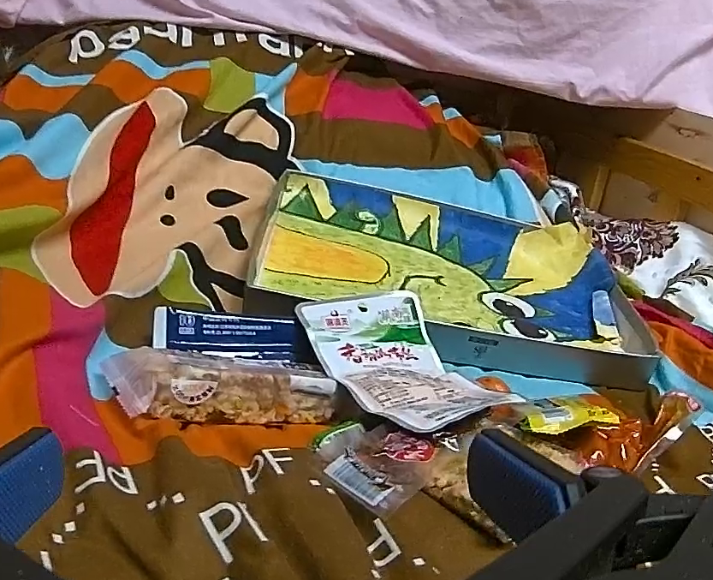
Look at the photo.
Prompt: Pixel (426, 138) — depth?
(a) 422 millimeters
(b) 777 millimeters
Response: b

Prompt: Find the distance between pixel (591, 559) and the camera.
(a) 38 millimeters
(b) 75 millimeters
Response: b

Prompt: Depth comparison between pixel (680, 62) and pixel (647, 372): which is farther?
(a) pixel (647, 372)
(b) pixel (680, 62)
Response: b

